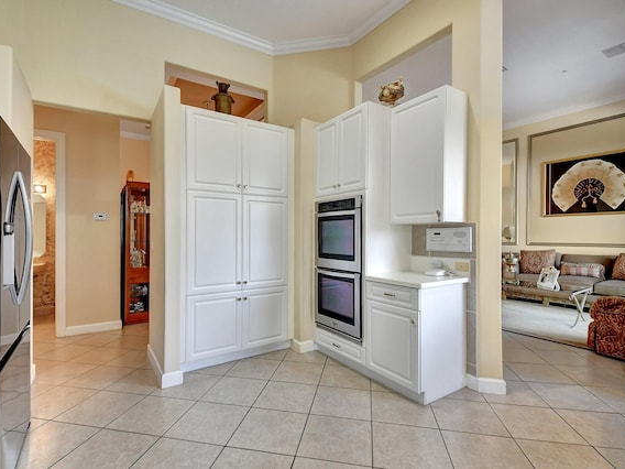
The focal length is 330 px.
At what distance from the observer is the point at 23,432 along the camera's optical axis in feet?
5.62

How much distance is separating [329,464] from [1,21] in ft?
12.8

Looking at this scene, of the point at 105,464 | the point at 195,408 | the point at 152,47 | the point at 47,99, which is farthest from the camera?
the point at 152,47

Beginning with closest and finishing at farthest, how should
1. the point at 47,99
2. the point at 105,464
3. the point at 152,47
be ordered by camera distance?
the point at 105,464
the point at 47,99
the point at 152,47

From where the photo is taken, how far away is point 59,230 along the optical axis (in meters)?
3.70

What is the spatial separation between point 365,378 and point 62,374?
2.56 meters

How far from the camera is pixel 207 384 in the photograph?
258cm

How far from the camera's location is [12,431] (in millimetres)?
1501

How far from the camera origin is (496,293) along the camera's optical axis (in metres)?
2.52

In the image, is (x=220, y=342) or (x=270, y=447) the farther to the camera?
(x=220, y=342)

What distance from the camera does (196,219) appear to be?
278cm

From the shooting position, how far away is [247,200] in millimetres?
3065

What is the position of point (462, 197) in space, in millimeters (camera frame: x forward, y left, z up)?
(2575, -1164, 288)

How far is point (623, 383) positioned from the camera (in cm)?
267

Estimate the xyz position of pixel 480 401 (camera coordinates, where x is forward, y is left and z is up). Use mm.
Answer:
(2371, -1196, -1192)

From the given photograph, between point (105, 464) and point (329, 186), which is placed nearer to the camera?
point (105, 464)

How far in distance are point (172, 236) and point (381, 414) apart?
2.02 meters

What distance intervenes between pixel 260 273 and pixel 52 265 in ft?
12.6

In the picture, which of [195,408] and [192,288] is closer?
[195,408]

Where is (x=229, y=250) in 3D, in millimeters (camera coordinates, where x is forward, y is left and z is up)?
(2966, 764, -145)

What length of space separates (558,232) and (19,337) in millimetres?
7288

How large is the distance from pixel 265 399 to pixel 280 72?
3.44 m

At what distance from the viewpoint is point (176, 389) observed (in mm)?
2497
